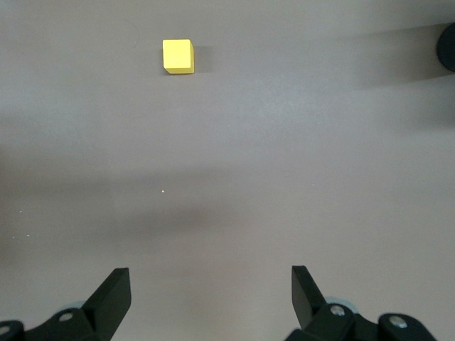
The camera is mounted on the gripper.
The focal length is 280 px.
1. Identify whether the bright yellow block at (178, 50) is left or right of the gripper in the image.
left
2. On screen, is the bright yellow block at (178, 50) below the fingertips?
no
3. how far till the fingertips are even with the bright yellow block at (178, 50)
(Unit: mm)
345 millimeters
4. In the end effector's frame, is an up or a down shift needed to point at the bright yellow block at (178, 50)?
up
